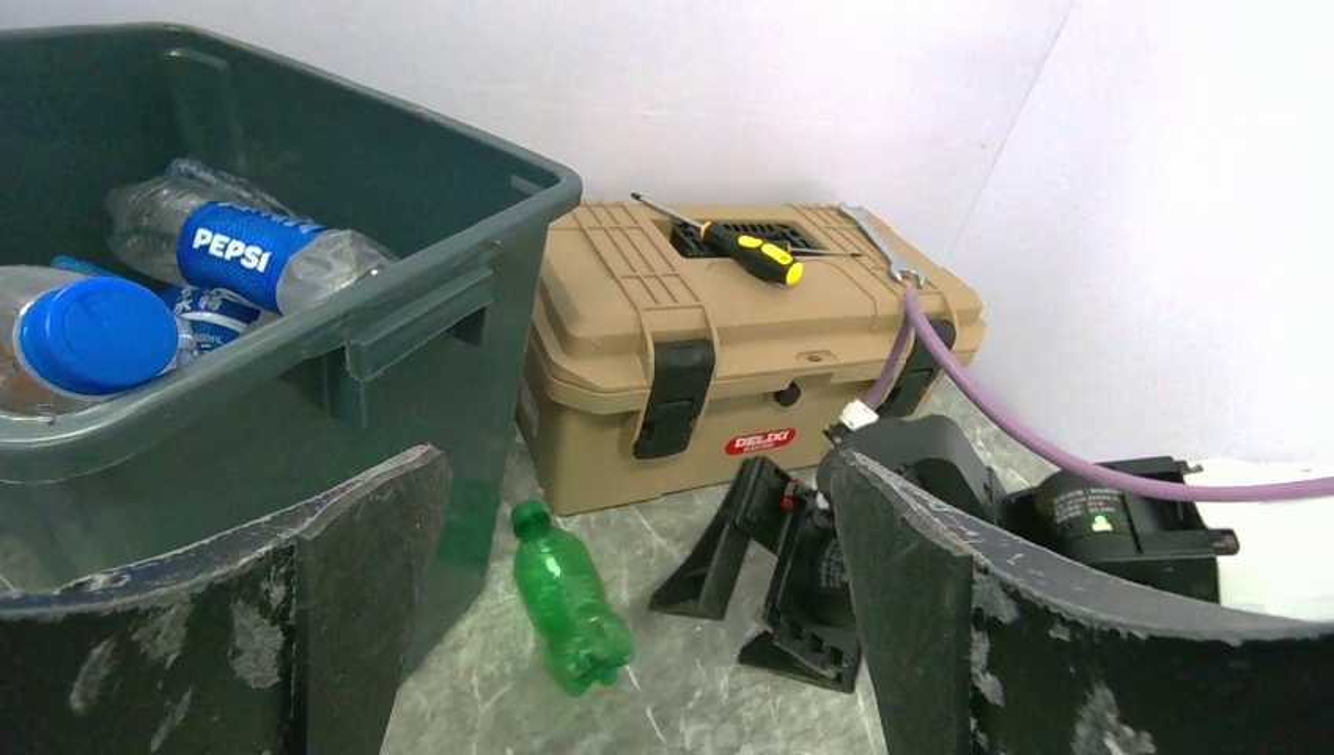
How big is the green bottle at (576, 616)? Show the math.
True size ≈ 14.8 cm
Edge pixels: (531, 500), (602, 684)
Apparent size = √((602 − 531)² + (684 − 500)²) = 197 px
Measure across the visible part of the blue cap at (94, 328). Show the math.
True size ≈ 3.0 cm
Edge pixels: (76, 281), (119, 390)
Apparent size = √((119 − 76)² + (390 − 281)²) = 117 px
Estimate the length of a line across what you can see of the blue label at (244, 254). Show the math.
True size ≈ 4.8 cm
Edge pixels: (233, 291), (258, 212)
Apparent size = √((258 − 233)² + (291 − 212)²) = 83 px
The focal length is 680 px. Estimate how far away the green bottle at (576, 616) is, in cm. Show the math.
Distance from the camera = focal length × true size / apparent size = 680 × 14.8 / 197 = 51.1 cm
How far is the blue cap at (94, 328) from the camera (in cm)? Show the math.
Distance from the camera = focal length × true size / apparent size = 680 × 3.0 / 117 = 17.4 cm
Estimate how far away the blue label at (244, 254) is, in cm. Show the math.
Distance from the camera = focal length × true size / apparent size = 680 × 4.8 / 83 = 39.3 cm
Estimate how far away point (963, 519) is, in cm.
10.6
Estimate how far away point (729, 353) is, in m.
0.540
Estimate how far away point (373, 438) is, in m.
0.287
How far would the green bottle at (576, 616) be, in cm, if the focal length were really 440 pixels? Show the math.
Distance from the camera = focal length × true size / apparent size = 440 × 14.8 / 197 = 33.1 cm
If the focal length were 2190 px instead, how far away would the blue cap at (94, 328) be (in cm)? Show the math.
Distance from the camera = focal length × true size / apparent size = 2190 × 3.0 / 117 = 56.2 cm
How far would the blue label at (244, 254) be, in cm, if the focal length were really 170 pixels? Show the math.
Distance from the camera = focal length × true size / apparent size = 170 × 4.8 / 83 = 9.8 cm
